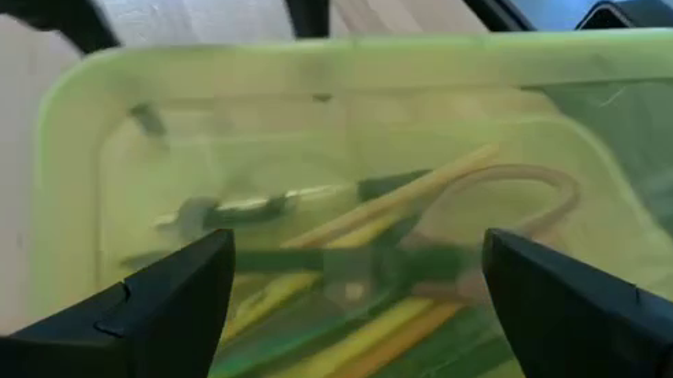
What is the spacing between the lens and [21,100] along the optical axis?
0.228 m

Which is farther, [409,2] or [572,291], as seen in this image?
[409,2]

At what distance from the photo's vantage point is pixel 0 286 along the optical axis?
0.589ft

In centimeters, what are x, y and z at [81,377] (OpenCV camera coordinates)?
(-3.0, 2.2, 5.1)

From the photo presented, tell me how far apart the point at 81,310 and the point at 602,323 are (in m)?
0.079

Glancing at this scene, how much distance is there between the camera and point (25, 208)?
198 mm

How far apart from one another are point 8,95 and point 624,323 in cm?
28.3

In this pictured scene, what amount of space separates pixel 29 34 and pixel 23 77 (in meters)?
0.036

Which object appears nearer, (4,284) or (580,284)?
(580,284)

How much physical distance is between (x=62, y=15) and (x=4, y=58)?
0.403 feet

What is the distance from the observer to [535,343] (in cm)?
8.7

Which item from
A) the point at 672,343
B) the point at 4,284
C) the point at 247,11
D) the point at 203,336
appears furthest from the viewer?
the point at 247,11

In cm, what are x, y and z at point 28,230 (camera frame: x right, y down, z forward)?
(-14.2, 1.9, 19.3)

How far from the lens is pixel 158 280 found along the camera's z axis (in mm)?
77

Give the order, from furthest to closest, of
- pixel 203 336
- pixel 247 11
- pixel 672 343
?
pixel 247 11 > pixel 203 336 > pixel 672 343

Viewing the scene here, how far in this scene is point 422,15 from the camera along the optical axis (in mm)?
308

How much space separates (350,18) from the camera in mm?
297

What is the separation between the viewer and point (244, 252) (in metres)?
0.177

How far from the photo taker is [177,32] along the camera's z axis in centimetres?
26.9

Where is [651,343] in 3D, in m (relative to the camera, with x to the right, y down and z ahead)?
(0.041, 0.020, 0.061)

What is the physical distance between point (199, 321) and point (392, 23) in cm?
26.3

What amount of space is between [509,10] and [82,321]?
327 mm
